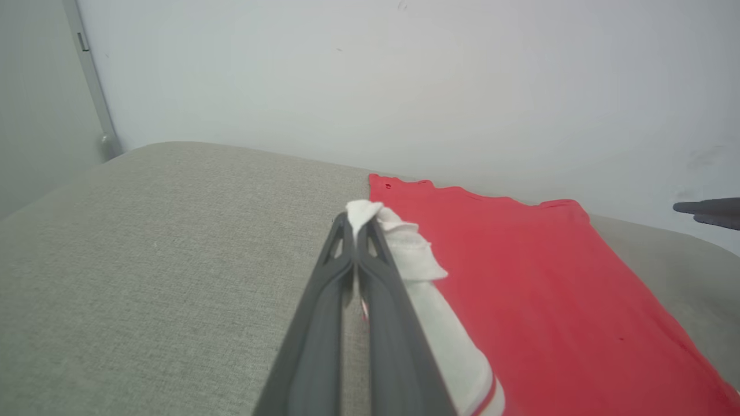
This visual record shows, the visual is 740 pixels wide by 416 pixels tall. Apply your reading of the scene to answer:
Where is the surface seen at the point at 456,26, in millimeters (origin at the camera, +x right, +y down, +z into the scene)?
(162, -317, 512)

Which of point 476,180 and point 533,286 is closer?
point 533,286

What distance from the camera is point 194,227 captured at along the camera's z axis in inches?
11.50

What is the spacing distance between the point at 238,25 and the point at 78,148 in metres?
0.469

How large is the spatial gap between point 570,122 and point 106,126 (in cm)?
106.9

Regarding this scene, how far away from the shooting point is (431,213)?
0.387m

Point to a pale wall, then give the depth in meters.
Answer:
[405, 75], 0.562 meters

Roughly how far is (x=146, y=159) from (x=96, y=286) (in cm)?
25.3

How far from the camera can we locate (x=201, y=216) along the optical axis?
0.309 meters

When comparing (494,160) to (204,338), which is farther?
(494,160)

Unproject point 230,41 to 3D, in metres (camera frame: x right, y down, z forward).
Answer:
(-0.277, -0.317, 0.558)

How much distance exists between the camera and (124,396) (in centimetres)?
16.9

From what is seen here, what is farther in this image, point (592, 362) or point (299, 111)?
point (299, 111)

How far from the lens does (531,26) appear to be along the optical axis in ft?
1.643

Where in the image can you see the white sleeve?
[416, 272]

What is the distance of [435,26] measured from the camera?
20.27 inches

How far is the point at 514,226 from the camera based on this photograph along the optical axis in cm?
38.7

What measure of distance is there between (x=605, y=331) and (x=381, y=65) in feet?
1.738

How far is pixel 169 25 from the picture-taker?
55.1 centimetres
